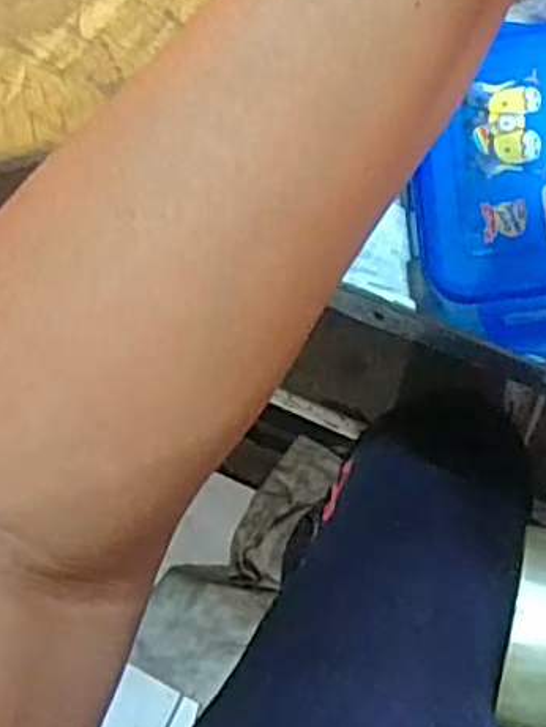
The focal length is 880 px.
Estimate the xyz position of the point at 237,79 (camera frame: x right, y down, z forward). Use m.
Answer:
(-0.007, -0.062, 0.197)

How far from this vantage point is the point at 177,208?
19.8 centimetres

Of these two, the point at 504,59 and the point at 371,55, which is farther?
the point at 504,59

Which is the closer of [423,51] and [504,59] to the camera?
[423,51]

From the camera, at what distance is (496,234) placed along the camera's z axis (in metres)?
0.409

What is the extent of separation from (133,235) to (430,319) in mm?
281

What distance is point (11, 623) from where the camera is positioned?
200 millimetres

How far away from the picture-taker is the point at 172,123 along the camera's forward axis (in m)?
0.199

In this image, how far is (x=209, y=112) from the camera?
7.79 inches

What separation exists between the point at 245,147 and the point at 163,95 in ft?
0.071

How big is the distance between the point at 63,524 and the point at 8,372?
38 mm

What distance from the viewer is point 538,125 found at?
418 mm

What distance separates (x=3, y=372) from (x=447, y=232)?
269 mm

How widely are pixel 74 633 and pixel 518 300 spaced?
0.263m

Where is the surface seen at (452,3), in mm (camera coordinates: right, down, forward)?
(41, -82, 198)

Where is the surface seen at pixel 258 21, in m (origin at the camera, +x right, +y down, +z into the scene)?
(-0.003, -0.075, 0.196)

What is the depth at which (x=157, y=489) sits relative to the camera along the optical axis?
22.2cm

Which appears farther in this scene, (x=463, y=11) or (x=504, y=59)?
(x=504, y=59)

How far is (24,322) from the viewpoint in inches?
7.89

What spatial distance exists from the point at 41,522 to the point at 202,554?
89.1 cm

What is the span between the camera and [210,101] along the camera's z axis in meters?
0.198
